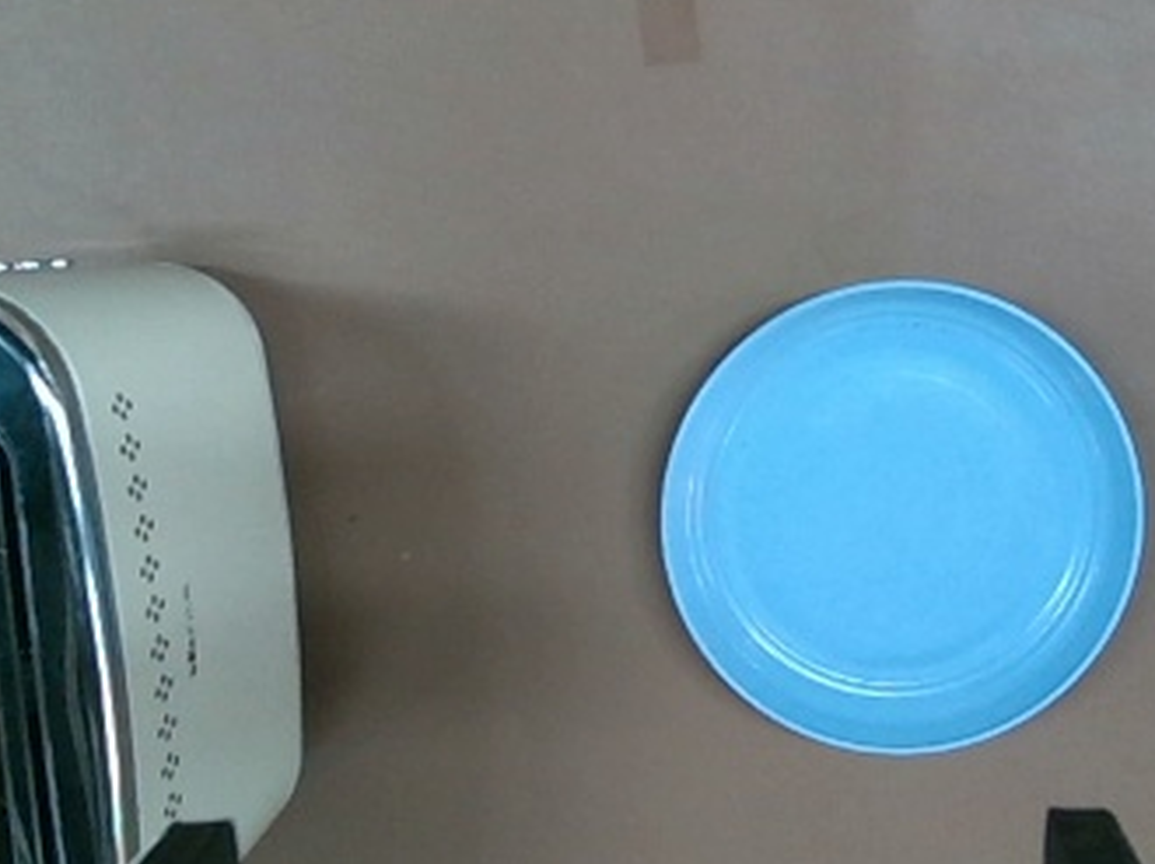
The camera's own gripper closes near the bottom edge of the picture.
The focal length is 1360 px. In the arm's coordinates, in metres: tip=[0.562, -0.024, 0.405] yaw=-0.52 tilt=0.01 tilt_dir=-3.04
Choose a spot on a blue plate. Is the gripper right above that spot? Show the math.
Blue plate: at (904, 526)
Going straight down, the gripper lands at: (725, 394)
Error right in the picture ≈ 0.074 m
Error up in the picture ≈ -0.059 m
Picture right, in the arm's axes = (cos(yaw), sin(yaw)) = (cos(-0.52), sin(-0.52)) = (0.868, -0.497)
Picture up, in the arm's axes = (-sin(yaw), cos(yaw)) = (0.497, 0.868)
Move = error right × picture right + error up × picture up = 0.074 × (0.868, -0.497) + (-0.059) × (0.497, 0.868) = (0.035, -0.088) m
Target = tip + move = (0.562, -0.024) + (0.035, -0.088) = (0.597, -0.112) m
Distance to move = √(0.035² + (-0.088)²) = 0.095 m
Lined up (within 0.02 m)? 0.095 ≥ 0.02, so no
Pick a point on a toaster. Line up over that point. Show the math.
Toaster: at (15, 466)
Going straight down, the gripper lands at: (725, 394)
Error right in the picture ≈ -0.204 m
Error up in the picture ≈ 0.004 m
Picture right, in the arm's axes = (cos(yaw), sin(yaw)) = (cos(-0.52), sin(-0.52)) = (0.868, -0.497)
Picture up, in the arm's axes = (-sin(yaw), cos(yaw)) = (0.497, 0.868)
Move = error right × picture right + error up × picture up = -0.204 × (0.868, -0.497) + 0.004 × (0.497, 0.868) = (-0.175, 0.105) m
Target = tip + move = (0.562, -0.024) + (-0.175, 0.105) = (0.387, 0.081) m
Distance to move = √((-0.175)² + 0.105²) = 0.204 m
Lined up already (within 0.02 m)? 0.204 ≥ 0.02, so no
